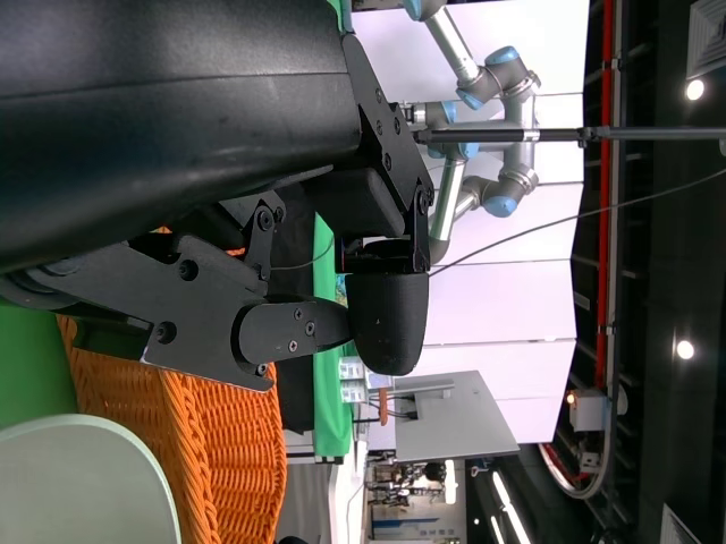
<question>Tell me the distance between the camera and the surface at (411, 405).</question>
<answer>1.56 m.</answer>
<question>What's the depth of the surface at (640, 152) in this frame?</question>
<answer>3.35 m.</answer>
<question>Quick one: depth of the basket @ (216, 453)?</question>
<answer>0.43 m.</answer>
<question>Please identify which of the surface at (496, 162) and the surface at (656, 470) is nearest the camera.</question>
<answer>The surface at (496, 162).</answer>
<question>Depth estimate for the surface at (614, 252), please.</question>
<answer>3.63 m.</answer>
